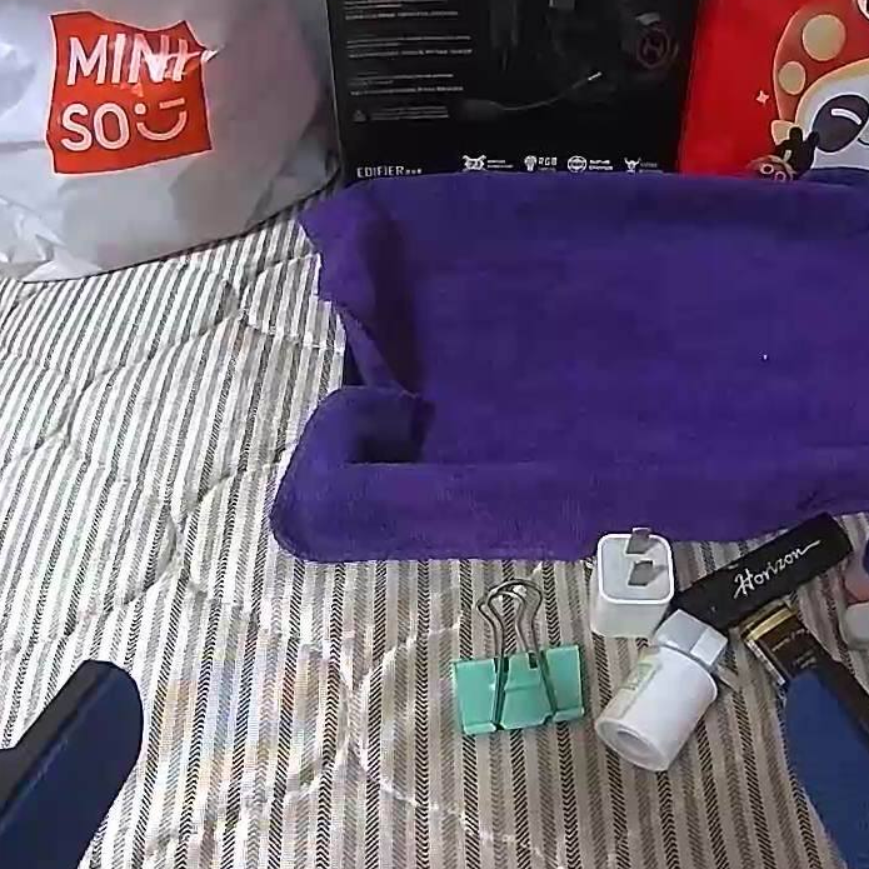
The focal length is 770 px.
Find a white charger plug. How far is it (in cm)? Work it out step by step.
Position in the image: (629, 587)
Edge pixels: (589, 585), (675, 585)
Size in pixels = 675 - 589 = 86 px
Physical size: about 3.0 cm
Depth = focal length * physical size / size in pixels = 770 * 3.0 / 86 = 26.9 cm
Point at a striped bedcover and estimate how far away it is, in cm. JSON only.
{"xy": [254, 830], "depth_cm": 22.0}
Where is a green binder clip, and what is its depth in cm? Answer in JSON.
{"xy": [518, 692], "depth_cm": 24.2}
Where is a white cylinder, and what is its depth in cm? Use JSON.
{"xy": [667, 685], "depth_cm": 22.4}
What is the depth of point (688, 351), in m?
0.354
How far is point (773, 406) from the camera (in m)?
0.331
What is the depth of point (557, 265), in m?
0.398
